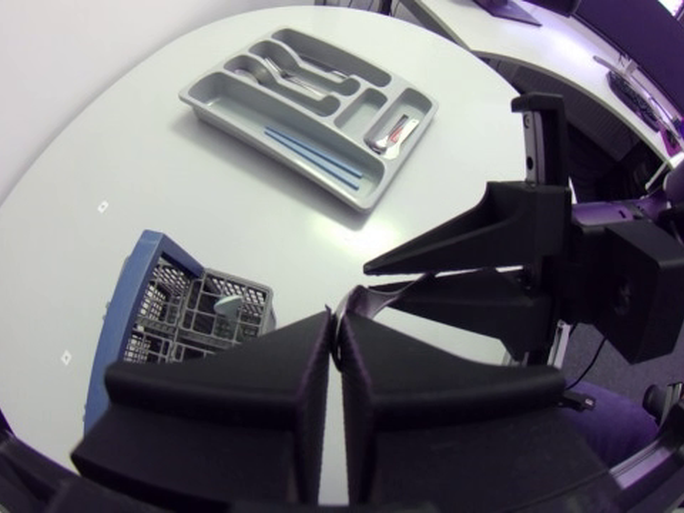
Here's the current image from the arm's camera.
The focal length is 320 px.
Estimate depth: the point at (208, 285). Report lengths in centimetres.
25.9 cm from the camera.

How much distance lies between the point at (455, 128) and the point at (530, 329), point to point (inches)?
Best guess: 19.9 in.

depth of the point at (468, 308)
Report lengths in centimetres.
13.1 cm, roughly.

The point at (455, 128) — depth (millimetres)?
Close to 539 mm.

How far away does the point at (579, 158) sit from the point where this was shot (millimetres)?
1624 mm, roughly.

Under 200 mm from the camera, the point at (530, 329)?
yes

